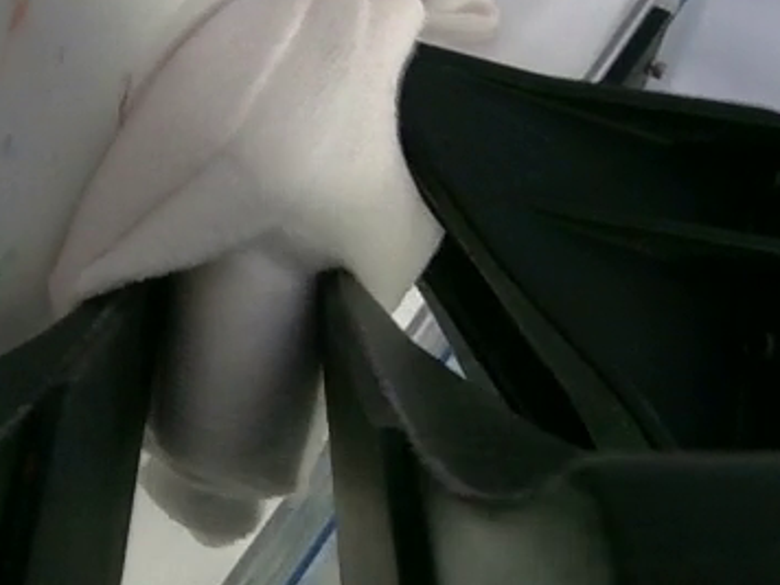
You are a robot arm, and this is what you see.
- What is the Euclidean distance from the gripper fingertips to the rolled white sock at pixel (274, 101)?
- 35 mm
